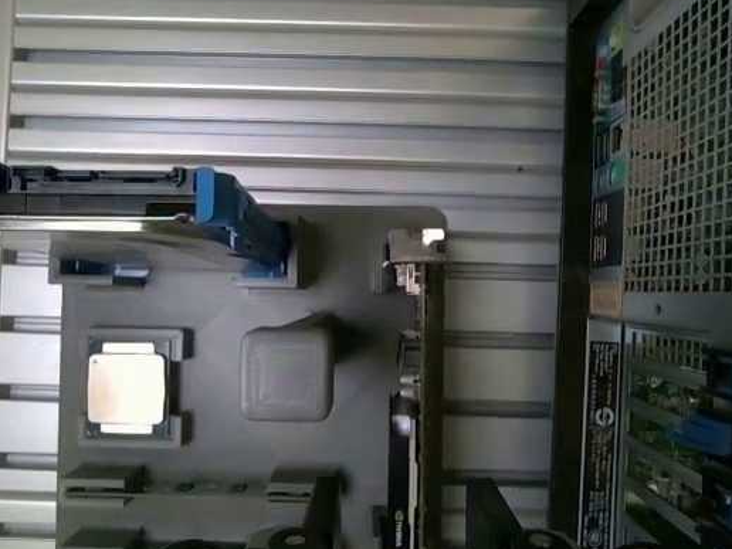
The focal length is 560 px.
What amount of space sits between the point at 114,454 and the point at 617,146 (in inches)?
12.26

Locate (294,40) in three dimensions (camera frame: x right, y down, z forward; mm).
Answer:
(-42, -137, 327)

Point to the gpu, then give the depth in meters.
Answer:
(417, 385), 0.240 meters

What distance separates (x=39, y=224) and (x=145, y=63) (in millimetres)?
198

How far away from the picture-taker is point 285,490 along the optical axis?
0.947ft

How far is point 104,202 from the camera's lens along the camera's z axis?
0.544 ft

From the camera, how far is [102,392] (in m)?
0.295

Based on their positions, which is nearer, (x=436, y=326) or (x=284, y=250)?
(x=284, y=250)

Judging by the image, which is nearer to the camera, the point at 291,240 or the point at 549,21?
the point at 291,240

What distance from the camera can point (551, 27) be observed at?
32.5 centimetres

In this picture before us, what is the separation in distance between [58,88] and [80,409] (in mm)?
189

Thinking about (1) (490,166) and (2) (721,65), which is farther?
(1) (490,166)

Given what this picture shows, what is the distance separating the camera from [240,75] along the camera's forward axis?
12.87 inches

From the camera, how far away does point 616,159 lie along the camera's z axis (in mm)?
277

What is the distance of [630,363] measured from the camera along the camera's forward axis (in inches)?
11.48

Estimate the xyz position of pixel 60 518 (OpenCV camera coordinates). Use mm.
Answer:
(-170, 135, 304)

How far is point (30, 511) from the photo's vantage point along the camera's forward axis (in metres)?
0.316

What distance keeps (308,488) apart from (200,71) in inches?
9.59
